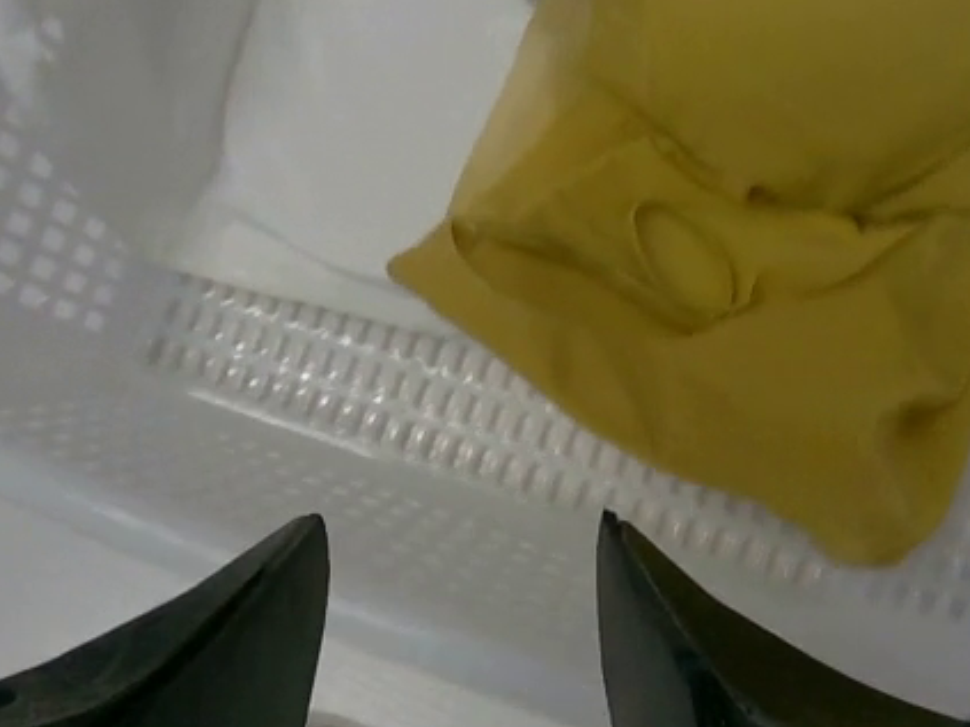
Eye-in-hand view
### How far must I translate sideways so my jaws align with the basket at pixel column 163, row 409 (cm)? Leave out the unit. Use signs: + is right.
-11

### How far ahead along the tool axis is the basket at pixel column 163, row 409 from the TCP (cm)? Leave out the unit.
12

